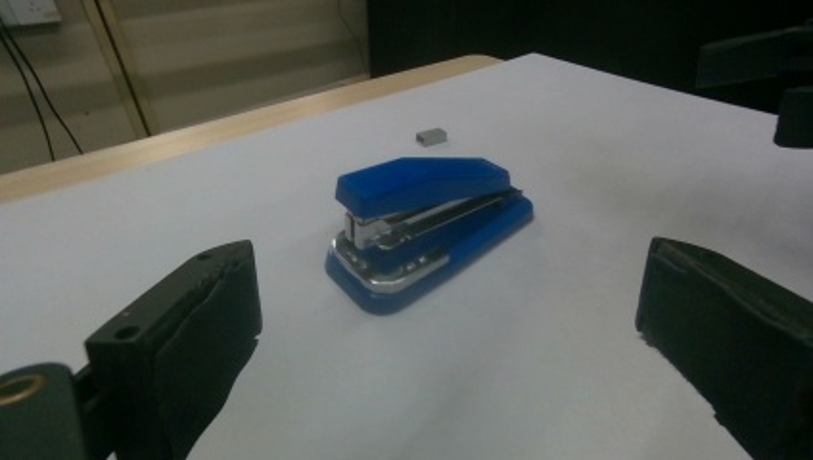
**Suppose you list the objects from nearest to farthest relative to the camera. Is the stapler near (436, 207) listed later than the small staple block near (430, 138)?**
No

**Would the stapler take up less of the picture if it were relocated to the small staple block near (430, 138)'s position?**
Yes

